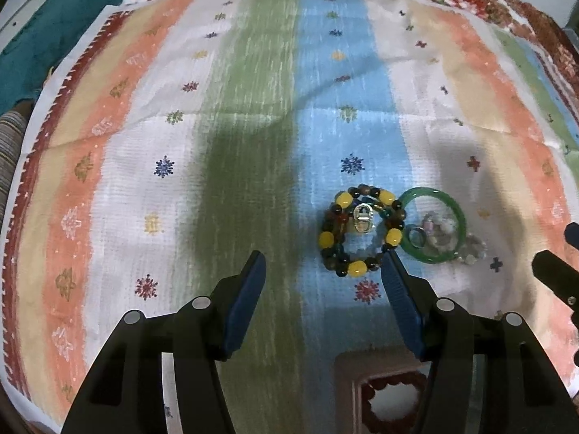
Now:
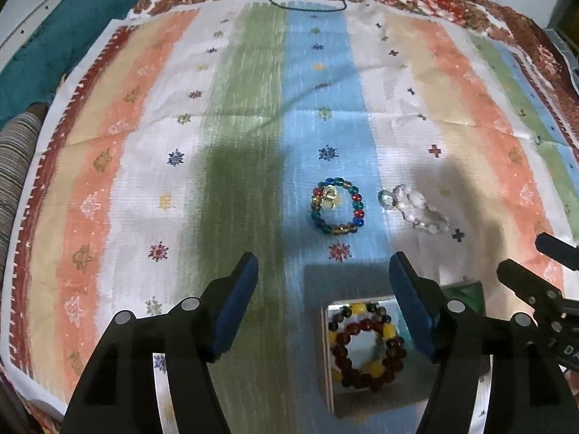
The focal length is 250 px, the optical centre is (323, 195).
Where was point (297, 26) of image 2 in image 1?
[311, 10]
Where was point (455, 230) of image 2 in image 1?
[493, 259]
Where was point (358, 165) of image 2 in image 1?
[390, 182]
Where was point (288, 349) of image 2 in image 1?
[304, 403]
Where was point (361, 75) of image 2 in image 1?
[389, 67]
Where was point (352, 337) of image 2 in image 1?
[377, 387]
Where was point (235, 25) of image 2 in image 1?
[240, 7]
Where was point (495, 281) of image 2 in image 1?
[526, 313]
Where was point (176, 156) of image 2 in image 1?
[165, 165]
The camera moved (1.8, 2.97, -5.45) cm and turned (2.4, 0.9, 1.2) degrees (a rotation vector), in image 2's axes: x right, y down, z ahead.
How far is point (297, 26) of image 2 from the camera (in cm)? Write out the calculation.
In image 1: (311, 10)
Lens distortion: too large to triangulate
Depth ≈ 40.7 cm
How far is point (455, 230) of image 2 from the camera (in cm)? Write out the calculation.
In image 1: (493, 259)
Lens distortion: too large to triangulate
Depth ≈ 26.1 cm
